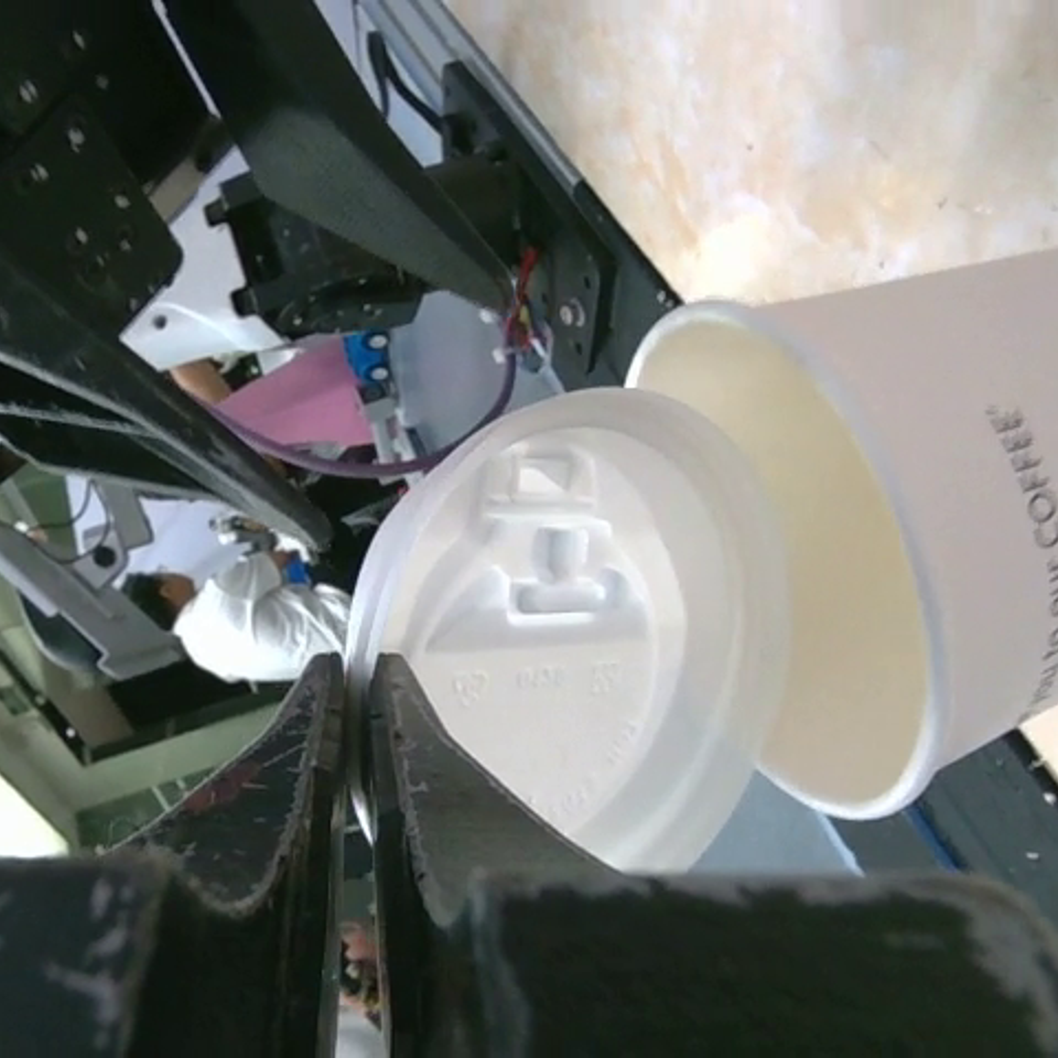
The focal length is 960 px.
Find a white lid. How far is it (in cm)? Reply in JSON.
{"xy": [571, 594], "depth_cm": 16.0}
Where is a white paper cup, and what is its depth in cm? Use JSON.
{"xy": [1028, 424], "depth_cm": 13.4}
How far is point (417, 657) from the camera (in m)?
0.15
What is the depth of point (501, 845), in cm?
7.7
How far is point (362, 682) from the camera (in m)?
0.13
